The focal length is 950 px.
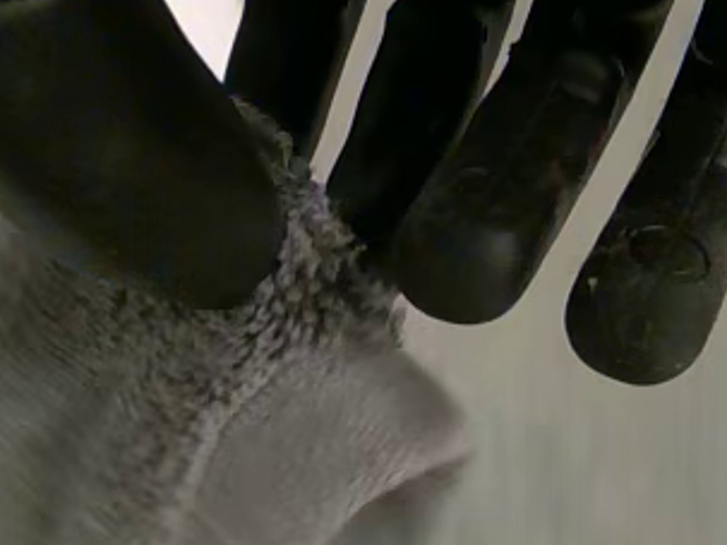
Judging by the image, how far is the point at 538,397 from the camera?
2.114ft

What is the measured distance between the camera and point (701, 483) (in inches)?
24.64

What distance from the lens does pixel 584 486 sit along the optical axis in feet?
2.136

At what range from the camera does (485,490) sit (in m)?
0.674

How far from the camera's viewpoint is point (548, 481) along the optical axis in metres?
0.658

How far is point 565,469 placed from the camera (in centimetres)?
65.2

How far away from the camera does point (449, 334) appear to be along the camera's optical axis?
25.66 inches

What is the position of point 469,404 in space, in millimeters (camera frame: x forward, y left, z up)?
(661, -74, -93)

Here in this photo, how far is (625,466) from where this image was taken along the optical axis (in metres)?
0.638

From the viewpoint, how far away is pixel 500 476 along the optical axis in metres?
0.668

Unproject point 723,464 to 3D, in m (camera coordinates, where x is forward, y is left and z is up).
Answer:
(0.618, -0.238, -0.127)

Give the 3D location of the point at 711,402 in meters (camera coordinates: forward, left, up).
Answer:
(0.611, -0.225, -0.084)
